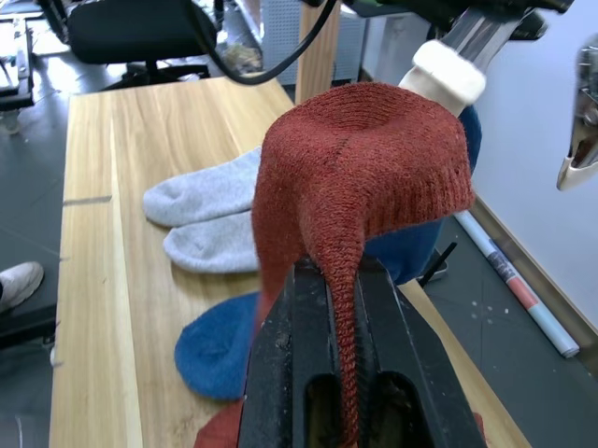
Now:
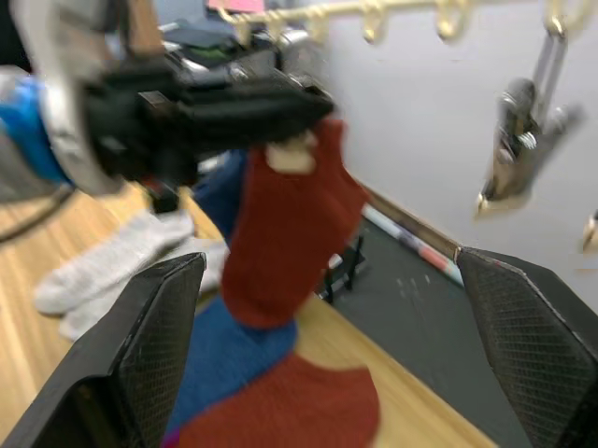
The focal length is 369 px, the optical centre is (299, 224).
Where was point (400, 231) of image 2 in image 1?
[493, 251]
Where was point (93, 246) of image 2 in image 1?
[209, 168]
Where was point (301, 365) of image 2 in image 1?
hidden
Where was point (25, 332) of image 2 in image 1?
[130, 233]
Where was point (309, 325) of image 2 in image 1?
hidden
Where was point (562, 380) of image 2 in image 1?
on the gripper
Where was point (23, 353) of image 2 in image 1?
[124, 253]
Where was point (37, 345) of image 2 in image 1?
[138, 250]
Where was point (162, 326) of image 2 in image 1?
on the gripper
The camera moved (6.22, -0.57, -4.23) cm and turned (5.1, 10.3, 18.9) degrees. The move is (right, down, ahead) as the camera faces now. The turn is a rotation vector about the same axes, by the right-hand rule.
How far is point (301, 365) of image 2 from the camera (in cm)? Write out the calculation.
In image 1: hidden, so can't triangulate
Estimated depth ≈ 31.1 cm
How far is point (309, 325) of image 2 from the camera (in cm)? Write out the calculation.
In image 1: hidden, so can't triangulate
Estimated depth ≈ 34.4 cm
